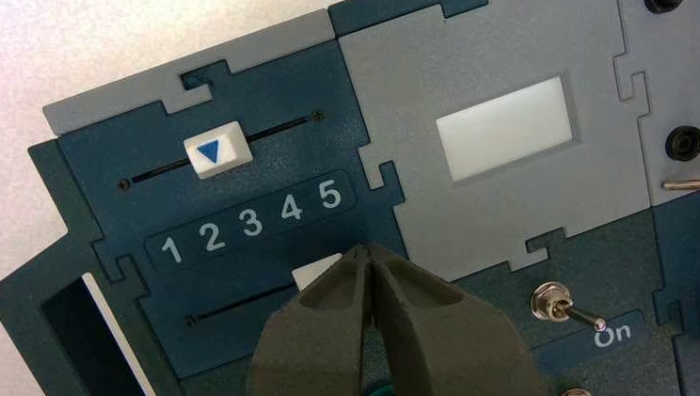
the surface at 350,205 observed depth ... 15 centimetres
camera proximity the surface at 280,266 vs the top slider near 215,150 ... the top slider near 215,150
the surface at 518,192 distance from viewpoint ... 16 centimetres
